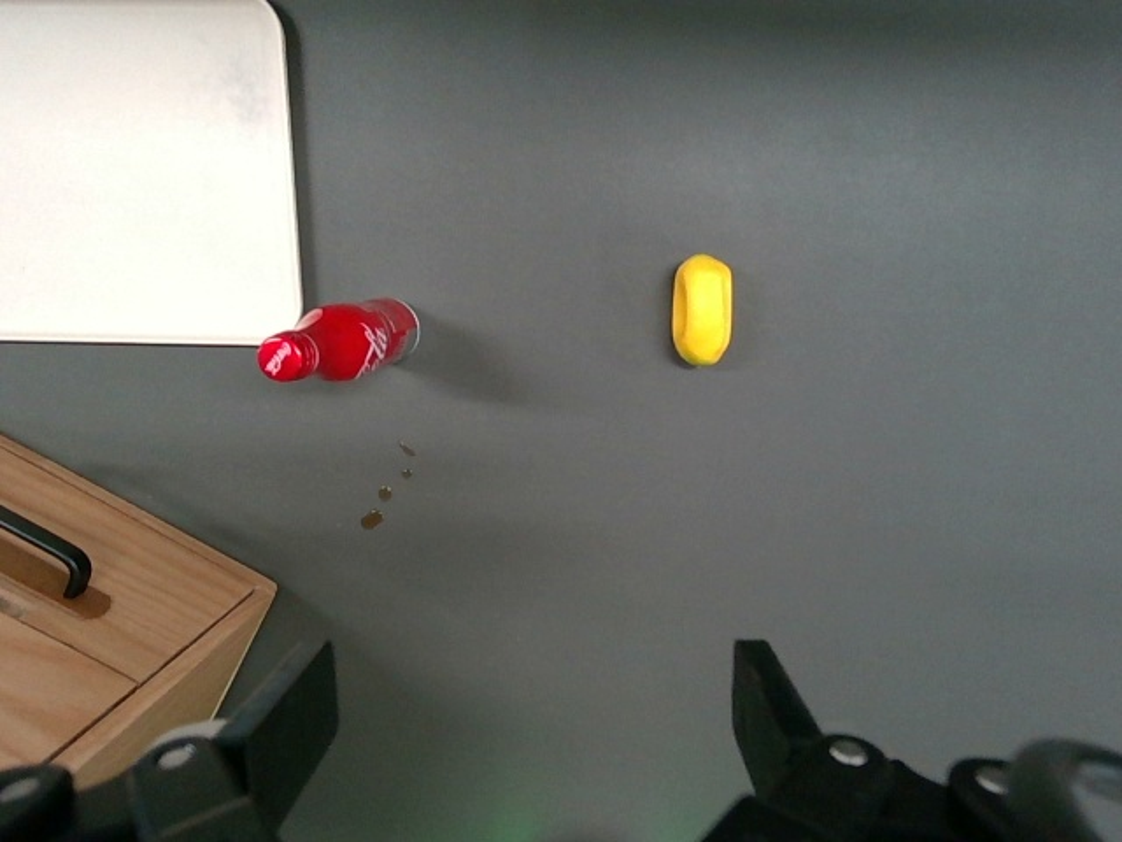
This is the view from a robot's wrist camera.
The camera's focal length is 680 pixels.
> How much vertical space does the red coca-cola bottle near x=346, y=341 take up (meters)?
0.183
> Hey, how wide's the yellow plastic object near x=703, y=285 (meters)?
0.041
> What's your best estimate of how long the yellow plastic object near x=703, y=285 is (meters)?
0.080
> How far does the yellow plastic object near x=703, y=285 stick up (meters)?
0.046
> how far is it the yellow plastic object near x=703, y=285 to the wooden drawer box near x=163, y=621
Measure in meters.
0.471
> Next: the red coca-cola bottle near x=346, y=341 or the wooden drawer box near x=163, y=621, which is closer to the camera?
red coca-cola bottle
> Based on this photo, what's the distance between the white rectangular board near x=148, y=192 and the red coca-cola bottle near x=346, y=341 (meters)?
0.261
